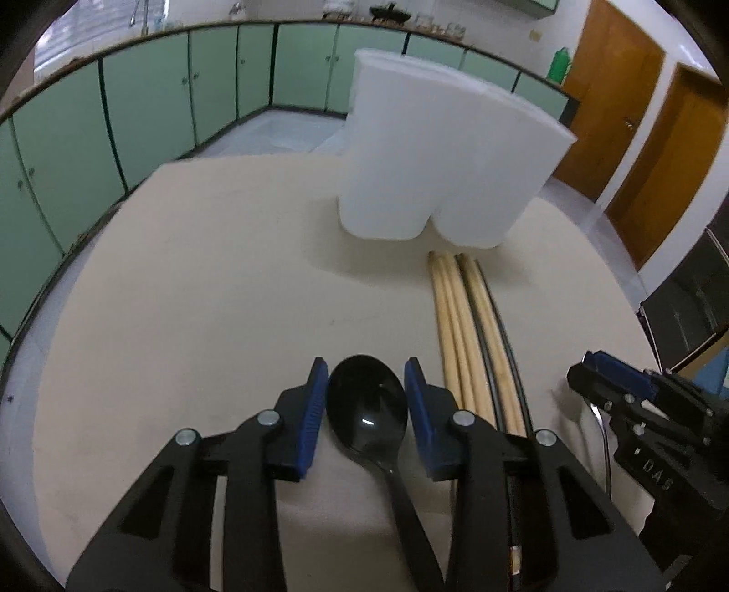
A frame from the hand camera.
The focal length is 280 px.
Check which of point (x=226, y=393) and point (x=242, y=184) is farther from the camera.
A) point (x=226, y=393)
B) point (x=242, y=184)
B) point (x=242, y=184)
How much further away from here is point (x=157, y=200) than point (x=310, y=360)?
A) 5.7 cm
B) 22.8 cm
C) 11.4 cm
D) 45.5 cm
A) 5.7 cm
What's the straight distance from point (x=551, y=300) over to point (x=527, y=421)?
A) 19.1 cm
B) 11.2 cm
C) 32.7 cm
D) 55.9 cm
B) 11.2 cm
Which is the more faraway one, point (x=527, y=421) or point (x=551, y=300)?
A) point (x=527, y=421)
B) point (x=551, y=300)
B) point (x=551, y=300)
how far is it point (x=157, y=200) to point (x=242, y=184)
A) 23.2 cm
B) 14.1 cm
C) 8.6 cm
C) 8.6 cm
